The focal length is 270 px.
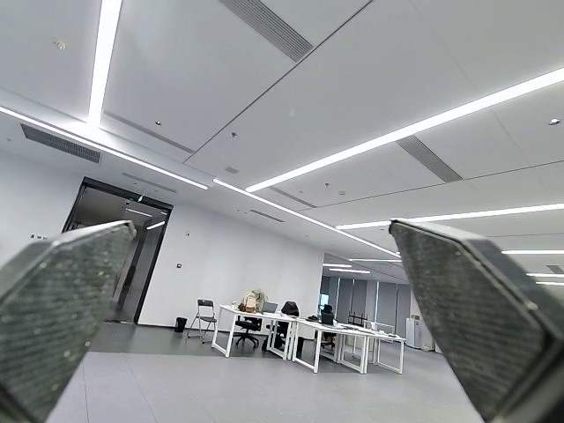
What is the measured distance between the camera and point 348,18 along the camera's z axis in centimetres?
155.9

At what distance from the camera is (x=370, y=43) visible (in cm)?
167.9

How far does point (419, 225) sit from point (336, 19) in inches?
76.16

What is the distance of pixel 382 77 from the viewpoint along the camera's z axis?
1.890 metres

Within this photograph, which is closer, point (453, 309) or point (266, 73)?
point (453, 309)

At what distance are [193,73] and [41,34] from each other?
1108mm

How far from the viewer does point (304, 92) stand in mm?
2143

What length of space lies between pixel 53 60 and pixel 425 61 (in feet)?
9.252

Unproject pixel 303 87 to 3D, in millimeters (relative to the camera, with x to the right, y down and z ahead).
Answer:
(225, -1024, 2095)

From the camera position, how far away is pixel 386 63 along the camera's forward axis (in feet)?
5.841

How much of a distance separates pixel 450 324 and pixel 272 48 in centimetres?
212.3

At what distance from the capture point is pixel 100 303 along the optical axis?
0.243 feet

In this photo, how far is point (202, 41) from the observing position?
1.860m

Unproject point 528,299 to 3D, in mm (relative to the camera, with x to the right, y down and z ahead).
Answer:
(46, 15, 49)

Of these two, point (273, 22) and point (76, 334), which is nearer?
point (76, 334)

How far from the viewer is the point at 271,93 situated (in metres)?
2.208
